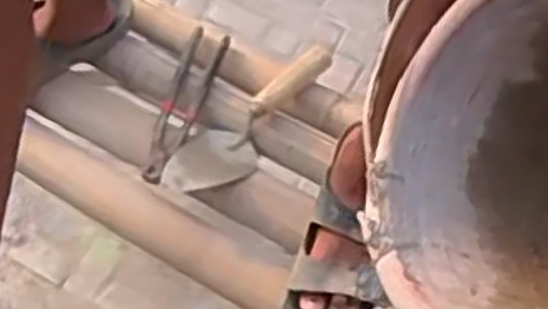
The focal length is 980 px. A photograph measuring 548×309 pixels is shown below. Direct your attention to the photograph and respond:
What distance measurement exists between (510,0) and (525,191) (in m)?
0.134

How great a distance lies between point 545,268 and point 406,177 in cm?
11.5

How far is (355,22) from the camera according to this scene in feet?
9.497

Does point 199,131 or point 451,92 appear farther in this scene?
point 199,131

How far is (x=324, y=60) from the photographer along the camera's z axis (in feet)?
3.973

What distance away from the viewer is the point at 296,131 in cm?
120.2

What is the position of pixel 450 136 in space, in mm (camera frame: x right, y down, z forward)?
(119, -13, 659)

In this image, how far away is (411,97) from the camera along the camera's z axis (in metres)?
0.651

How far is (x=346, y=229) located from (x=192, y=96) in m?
0.258

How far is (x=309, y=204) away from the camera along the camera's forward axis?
1.180 metres

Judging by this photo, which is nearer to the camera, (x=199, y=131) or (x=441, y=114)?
(x=441, y=114)

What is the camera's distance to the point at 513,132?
668 millimetres

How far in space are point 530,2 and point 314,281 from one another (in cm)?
53.5

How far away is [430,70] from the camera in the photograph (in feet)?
2.128

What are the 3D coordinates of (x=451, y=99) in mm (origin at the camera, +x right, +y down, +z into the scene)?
(120, -37, 658)

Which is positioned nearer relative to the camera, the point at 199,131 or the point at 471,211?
the point at 471,211

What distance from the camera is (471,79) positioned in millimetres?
655

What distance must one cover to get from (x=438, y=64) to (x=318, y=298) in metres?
0.493

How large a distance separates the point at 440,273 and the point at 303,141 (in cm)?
59.9

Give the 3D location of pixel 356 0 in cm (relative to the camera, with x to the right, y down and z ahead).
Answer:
(24.9, -46.2, 292.7)

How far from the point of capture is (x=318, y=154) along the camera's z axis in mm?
1197
